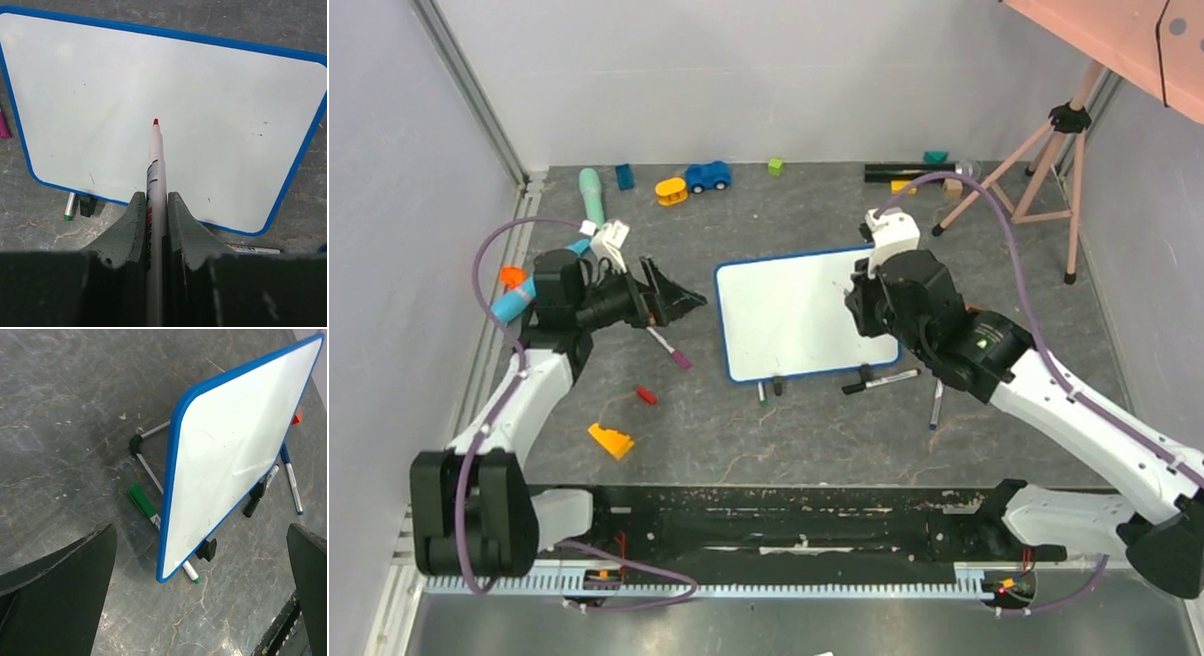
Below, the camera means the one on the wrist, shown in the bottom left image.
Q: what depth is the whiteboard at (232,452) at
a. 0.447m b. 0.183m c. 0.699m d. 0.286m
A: d
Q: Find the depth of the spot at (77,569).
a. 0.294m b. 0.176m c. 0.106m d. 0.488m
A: c
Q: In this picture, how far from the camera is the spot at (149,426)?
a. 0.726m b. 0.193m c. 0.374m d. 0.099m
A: c
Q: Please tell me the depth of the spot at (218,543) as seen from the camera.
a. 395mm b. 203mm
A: a
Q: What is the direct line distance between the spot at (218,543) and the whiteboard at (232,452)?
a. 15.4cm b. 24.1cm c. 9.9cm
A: a
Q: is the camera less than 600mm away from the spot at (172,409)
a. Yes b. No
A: a
